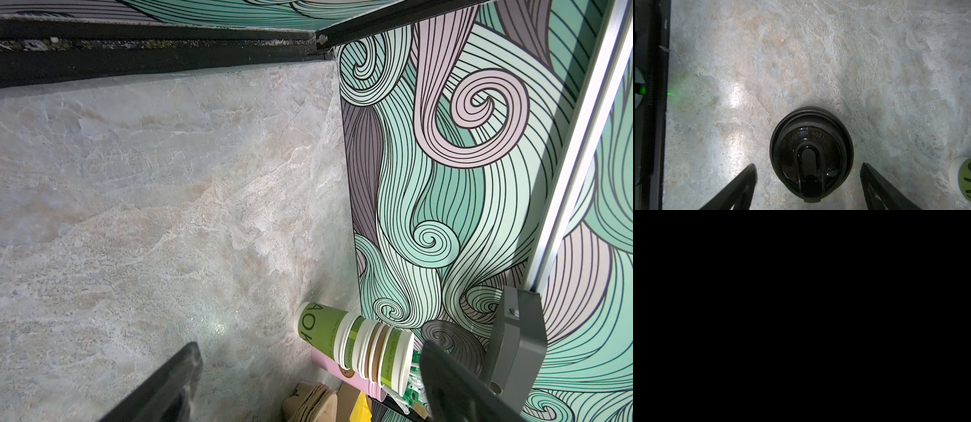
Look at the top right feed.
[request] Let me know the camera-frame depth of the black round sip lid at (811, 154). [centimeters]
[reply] 11.7 cm, roughly.
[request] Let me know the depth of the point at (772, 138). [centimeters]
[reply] 13.3 cm, roughly.
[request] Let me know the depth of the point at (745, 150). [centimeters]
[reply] 15.5 cm, roughly.
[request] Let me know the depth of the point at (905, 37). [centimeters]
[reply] 21.1 cm, roughly.
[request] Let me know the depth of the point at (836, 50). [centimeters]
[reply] 18.8 cm, roughly.
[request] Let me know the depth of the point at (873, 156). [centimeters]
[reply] 18.3 cm, roughly.
